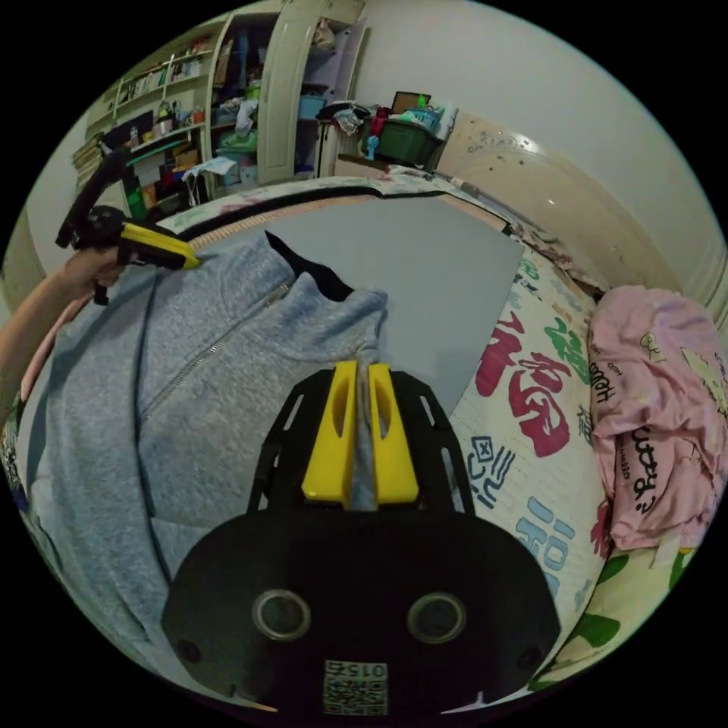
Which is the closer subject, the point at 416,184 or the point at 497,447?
the point at 497,447

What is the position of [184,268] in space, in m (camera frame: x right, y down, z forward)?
(-0.375, -0.212, 0.336)

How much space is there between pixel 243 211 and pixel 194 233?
17.7 cm

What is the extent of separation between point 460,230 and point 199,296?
93.8cm

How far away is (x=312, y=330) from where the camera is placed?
0.294m

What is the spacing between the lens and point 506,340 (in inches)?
15.74

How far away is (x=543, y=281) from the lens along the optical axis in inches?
26.93

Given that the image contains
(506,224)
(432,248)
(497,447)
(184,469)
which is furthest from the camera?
(506,224)

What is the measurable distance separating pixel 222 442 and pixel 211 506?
2.98 inches

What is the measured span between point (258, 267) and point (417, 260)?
14.68 inches

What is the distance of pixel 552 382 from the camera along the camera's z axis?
0.362 m

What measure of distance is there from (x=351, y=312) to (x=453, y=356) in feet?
0.592

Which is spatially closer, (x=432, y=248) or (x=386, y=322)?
(x=386, y=322)

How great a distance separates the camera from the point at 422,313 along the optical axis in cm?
37.7

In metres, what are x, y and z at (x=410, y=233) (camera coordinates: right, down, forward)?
(0.160, -0.428, 0.590)

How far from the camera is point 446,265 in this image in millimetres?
509

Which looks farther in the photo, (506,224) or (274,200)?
(506,224)

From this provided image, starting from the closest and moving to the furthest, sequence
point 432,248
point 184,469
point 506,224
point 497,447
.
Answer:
1. point 184,469
2. point 497,447
3. point 432,248
4. point 506,224

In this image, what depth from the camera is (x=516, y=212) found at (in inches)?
56.77

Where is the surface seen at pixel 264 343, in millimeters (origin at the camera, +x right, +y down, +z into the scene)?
(-135, -36, 283)

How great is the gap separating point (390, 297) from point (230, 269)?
0.304m

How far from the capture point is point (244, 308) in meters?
0.306

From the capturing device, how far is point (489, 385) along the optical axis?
32.4cm
